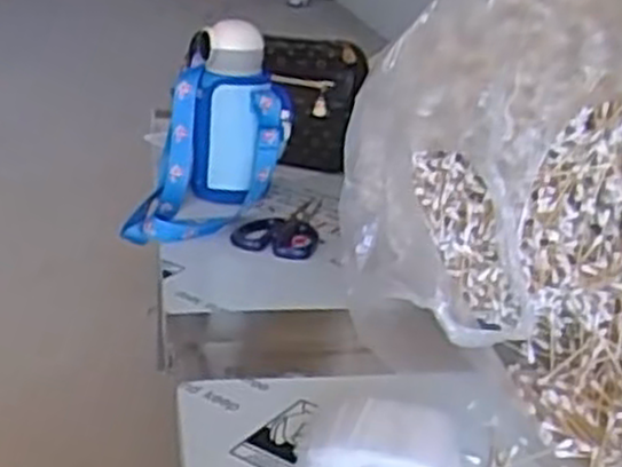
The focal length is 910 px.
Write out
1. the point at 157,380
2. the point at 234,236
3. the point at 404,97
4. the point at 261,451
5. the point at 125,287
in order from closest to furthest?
the point at 261,451
the point at 404,97
the point at 234,236
the point at 157,380
the point at 125,287

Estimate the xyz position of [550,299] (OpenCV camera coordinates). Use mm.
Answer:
(197, 54, 746)

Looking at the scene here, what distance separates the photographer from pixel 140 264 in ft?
6.667

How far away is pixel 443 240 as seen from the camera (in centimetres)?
80.1

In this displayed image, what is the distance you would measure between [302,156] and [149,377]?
1.817 ft

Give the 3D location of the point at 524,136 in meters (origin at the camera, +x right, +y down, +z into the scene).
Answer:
(0.175, -0.080, 0.744)

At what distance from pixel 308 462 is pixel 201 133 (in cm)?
53.8

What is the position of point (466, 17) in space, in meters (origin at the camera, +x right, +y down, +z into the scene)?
(0.139, -0.192, 0.806)

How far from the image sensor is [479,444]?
0.658 meters

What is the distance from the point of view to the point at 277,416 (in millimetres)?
684

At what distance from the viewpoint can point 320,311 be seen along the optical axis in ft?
2.765

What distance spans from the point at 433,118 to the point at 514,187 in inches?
3.96

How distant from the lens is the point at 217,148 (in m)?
1.064

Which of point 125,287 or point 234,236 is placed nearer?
point 234,236

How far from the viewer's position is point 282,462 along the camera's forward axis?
632 millimetres

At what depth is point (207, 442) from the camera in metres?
0.657

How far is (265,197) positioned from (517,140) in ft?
1.365

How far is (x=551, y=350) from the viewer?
0.779 m

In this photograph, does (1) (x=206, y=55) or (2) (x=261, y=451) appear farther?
(1) (x=206, y=55)

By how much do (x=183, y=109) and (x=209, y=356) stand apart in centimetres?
37.7

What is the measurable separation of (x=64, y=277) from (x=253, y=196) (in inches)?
41.57

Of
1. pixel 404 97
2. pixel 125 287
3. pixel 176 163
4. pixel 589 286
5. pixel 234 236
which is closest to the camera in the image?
pixel 589 286

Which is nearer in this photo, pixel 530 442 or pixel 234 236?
pixel 530 442
